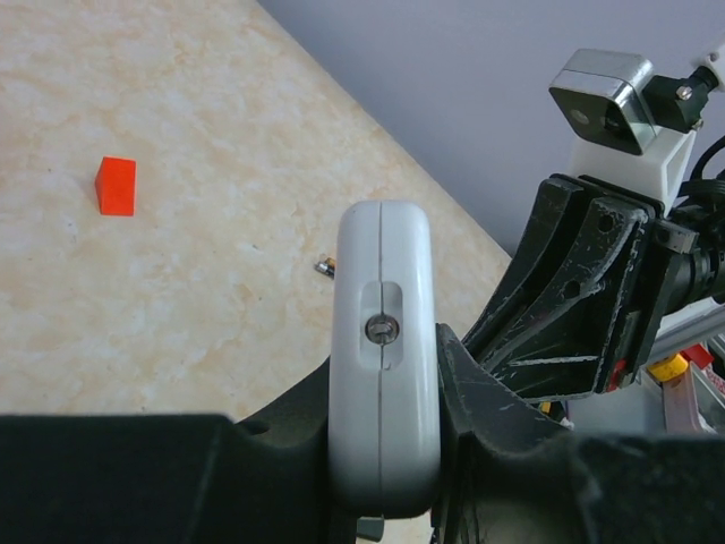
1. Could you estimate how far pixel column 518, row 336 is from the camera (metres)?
~0.222 m
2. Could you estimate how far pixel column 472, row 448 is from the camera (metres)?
~0.073 m
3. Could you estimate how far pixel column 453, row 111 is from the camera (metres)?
~0.780 m
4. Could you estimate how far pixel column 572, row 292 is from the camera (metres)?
~0.215 m
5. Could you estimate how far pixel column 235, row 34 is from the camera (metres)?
~0.682 m
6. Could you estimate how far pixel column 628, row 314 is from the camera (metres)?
~0.223 m
